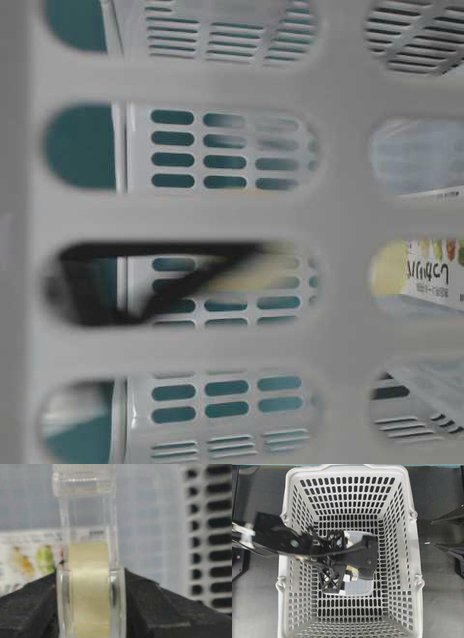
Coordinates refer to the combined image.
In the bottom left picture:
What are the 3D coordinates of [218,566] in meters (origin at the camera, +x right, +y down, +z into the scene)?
(0.089, 0.014, 0.329)

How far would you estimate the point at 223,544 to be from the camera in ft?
1.078

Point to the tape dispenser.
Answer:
(90, 588)

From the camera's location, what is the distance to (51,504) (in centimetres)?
24.6

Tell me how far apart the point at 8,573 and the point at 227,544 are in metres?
0.186

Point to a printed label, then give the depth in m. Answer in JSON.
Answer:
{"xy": [6, 561], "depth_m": 0.246}

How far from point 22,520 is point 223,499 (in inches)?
6.72

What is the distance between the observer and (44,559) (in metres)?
0.246

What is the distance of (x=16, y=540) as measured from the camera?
0.803 ft

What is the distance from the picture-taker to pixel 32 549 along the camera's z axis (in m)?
0.246

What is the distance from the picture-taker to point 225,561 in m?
0.327

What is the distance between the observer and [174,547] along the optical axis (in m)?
0.257

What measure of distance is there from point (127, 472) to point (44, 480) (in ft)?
0.179

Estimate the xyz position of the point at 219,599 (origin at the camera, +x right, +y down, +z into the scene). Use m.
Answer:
(0.090, 0.042, 0.333)

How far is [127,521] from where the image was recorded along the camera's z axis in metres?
0.253

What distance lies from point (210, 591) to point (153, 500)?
0.390ft
